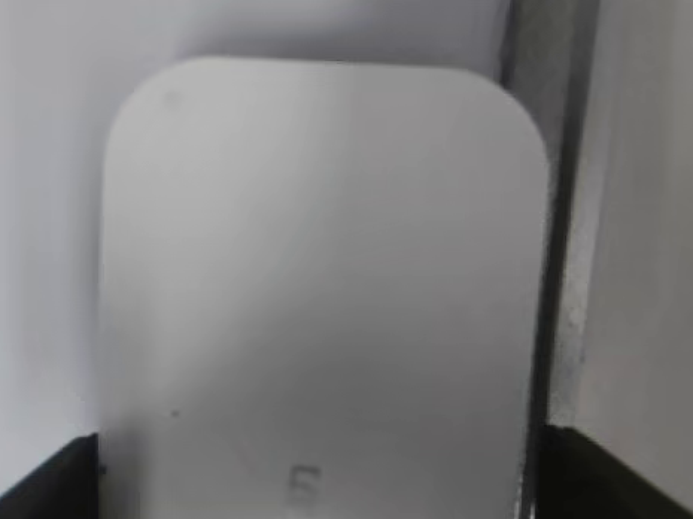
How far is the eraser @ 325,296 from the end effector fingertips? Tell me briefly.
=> Straight-line range from the fingertips to the eraser @ 325,296: 0.035m.
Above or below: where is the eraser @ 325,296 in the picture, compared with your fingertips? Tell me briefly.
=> The eraser @ 325,296 appears above the fingertips in the picture.
